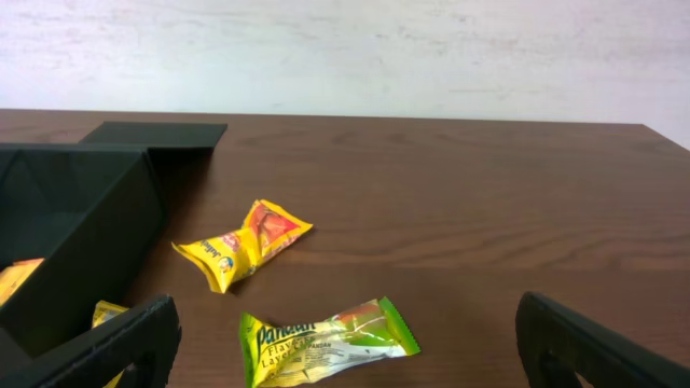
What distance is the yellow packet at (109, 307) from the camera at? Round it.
25 cm
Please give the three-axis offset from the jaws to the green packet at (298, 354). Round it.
3 cm left, then 12 cm down, then 9 cm forward
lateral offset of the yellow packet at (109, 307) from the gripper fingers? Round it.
17 cm left
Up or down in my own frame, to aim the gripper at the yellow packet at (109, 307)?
down
